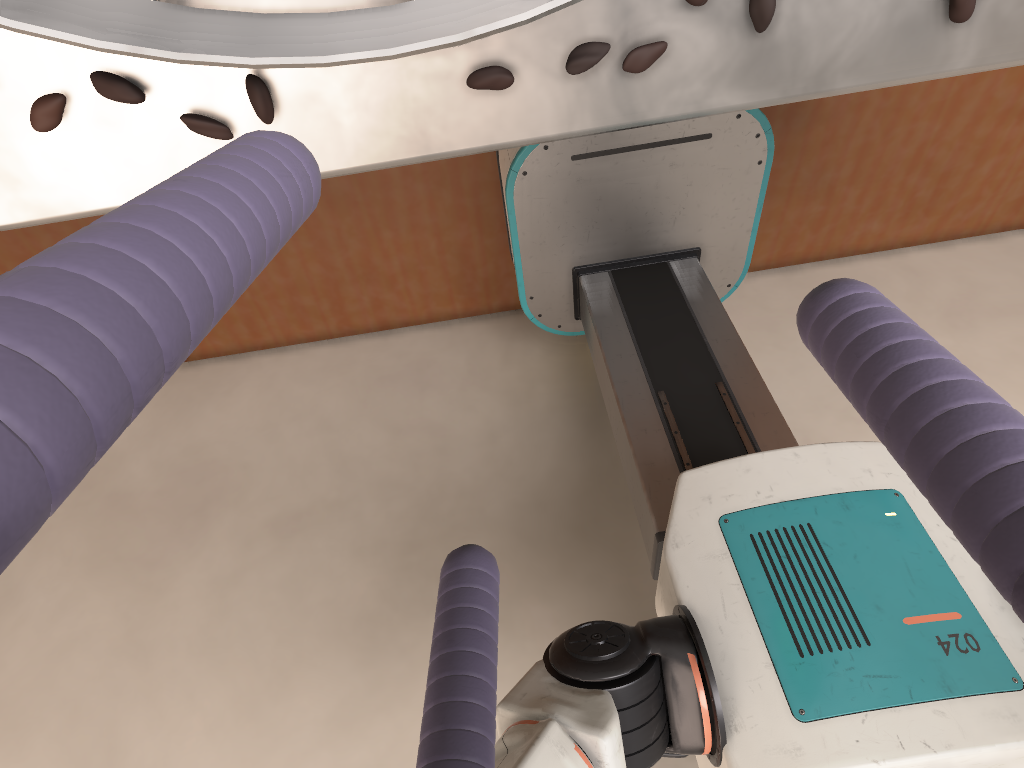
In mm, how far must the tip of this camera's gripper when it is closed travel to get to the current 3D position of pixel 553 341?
1391

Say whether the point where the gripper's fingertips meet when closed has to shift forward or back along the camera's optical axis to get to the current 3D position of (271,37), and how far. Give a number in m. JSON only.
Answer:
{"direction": "forward", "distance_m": 0.218}

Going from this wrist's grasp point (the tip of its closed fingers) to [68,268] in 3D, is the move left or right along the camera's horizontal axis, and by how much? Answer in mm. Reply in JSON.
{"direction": "left", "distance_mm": 46}

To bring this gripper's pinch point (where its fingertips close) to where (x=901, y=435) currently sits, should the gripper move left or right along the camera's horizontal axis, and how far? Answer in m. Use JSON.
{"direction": "right", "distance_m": 0.055}

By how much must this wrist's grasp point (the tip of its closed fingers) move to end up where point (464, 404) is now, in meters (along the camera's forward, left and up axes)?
(1.274, 0.117, -0.052)

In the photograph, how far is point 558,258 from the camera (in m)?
1.200

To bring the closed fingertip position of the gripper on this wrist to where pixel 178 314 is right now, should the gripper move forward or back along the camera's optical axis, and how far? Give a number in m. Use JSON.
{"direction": "back", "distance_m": 0.078}

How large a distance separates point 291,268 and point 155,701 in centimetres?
93.6

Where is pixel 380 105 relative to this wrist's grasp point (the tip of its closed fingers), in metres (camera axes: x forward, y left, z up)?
(0.287, 0.099, 0.196)

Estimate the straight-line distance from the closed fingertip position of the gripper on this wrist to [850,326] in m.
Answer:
0.066

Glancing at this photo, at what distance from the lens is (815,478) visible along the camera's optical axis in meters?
0.624

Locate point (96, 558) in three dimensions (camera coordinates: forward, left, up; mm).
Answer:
(1246, 869, -365)

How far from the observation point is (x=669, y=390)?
98.4 cm

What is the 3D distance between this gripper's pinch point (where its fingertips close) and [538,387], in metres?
1.285

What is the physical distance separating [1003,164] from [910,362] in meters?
1.846

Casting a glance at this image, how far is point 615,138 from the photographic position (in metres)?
1.030

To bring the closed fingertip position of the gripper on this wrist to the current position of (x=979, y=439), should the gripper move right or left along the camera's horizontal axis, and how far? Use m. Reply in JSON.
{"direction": "right", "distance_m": 0.059}

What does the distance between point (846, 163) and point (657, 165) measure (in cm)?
63.4

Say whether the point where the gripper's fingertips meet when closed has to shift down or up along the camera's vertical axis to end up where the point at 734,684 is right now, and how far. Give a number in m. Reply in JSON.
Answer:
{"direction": "down", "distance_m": 0.267}

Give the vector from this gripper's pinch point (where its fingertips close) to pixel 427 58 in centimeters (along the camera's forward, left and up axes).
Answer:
(26.8, 6.2, 22.0)
